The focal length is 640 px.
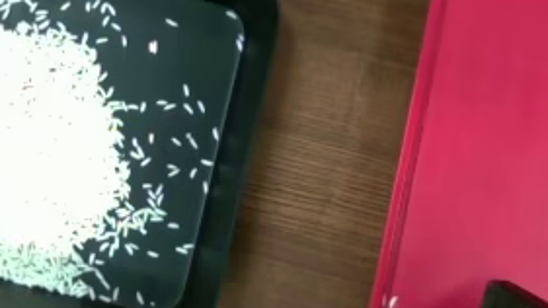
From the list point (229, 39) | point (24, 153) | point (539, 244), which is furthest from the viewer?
point (539, 244)

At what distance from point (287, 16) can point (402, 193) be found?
0.114 m

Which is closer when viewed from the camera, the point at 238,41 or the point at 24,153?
the point at 24,153

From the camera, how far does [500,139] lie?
0.371 meters

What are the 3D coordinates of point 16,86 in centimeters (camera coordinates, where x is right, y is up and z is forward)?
(-13.4, 3.4, 31.3)

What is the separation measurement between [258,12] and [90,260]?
15.3cm

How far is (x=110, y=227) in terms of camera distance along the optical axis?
319 millimetres

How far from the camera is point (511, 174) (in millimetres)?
371

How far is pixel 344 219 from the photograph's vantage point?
13.77 inches

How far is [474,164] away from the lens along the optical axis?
1.203ft

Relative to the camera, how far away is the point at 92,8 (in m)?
0.325

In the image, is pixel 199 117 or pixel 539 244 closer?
pixel 199 117

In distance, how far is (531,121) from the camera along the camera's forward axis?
37.6 centimetres

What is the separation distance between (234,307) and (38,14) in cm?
18.4

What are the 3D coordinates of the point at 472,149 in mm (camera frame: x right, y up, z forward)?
(106, 4, 367)

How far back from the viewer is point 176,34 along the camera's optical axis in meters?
0.334

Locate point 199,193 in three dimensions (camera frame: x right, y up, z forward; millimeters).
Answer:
(-40, -20, 331)

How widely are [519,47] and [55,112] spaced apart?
0.261 m

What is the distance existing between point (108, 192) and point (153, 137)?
3.6cm

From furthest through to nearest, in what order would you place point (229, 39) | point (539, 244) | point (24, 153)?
point (539, 244) → point (229, 39) → point (24, 153)

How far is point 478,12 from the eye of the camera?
376mm

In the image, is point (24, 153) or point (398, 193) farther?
point (398, 193)

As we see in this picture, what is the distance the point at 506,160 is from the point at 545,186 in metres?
0.025
